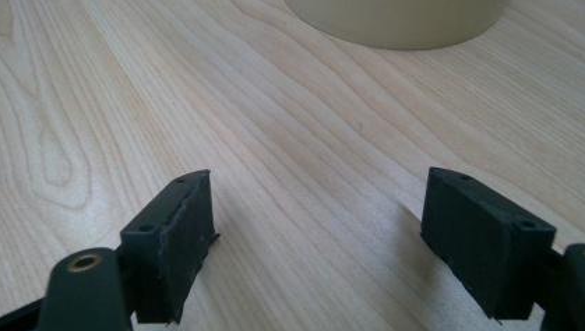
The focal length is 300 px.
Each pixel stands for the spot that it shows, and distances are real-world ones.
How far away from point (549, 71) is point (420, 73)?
6.0 cm

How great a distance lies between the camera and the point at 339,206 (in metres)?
0.11

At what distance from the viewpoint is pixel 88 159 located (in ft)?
0.39

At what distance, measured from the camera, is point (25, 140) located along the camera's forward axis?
0.12 metres

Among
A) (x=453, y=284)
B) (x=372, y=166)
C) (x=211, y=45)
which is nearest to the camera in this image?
(x=453, y=284)

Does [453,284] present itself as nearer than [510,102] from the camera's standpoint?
Yes

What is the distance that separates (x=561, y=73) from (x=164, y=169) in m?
0.18

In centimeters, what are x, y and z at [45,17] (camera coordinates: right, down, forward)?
(-13.5, -8.1, 16.4)

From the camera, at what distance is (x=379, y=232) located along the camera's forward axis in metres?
0.10

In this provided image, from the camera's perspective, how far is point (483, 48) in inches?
5.86

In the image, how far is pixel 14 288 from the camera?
9.6 cm

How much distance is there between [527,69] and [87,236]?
19.7cm

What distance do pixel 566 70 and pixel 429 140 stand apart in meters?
0.08

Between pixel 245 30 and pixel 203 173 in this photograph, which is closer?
pixel 203 173

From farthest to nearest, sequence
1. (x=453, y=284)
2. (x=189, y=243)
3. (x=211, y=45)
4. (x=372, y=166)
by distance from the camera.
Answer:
(x=211, y=45) → (x=372, y=166) → (x=453, y=284) → (x=189, y=243)

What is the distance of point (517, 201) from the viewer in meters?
0.11

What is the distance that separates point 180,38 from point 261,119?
0.07 m

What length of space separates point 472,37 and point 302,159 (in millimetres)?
112

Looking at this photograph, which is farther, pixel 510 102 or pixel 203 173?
pixel 510 102

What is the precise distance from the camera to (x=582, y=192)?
0.361ft

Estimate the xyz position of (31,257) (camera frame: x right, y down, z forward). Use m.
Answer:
(-0.087, 0.031, 0.100)

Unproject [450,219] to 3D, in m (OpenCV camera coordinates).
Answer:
(0.040, 0.014, 0.076)

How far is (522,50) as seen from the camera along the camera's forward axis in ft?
0.48
